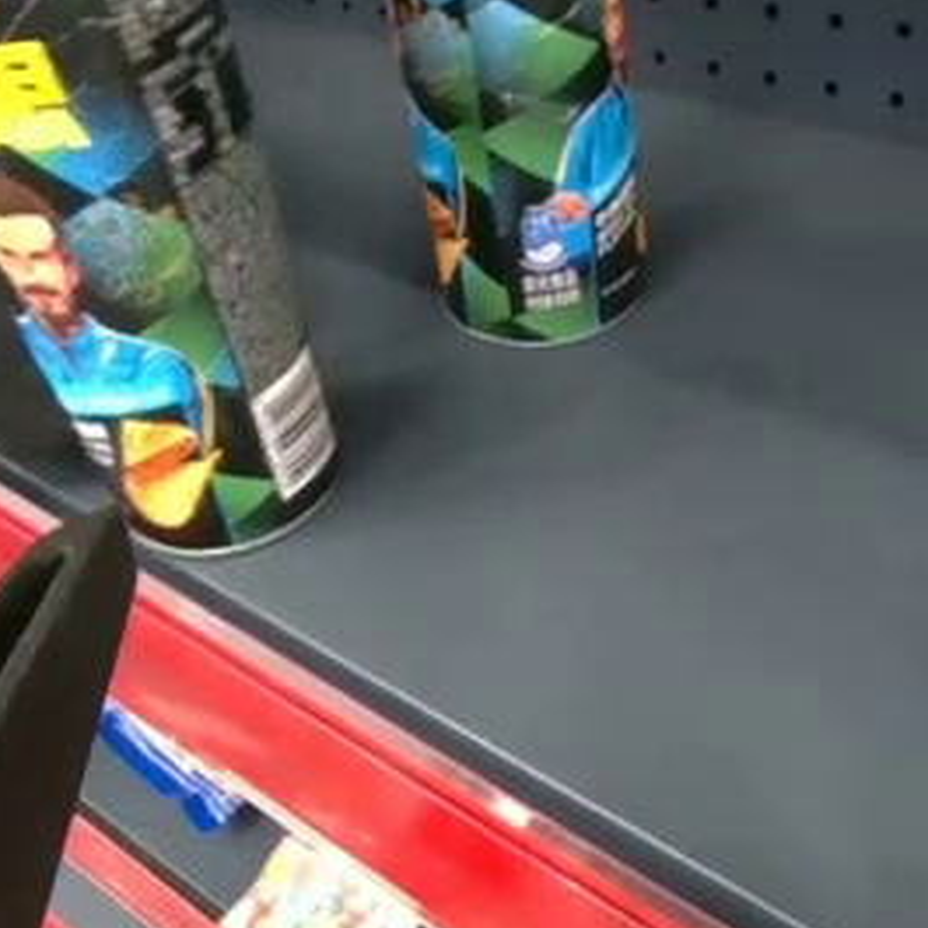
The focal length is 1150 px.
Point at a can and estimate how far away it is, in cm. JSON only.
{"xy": [57, 57], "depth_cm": 20.8}
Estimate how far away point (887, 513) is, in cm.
28.3
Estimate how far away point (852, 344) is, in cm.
33.0
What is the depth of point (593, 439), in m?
0.317
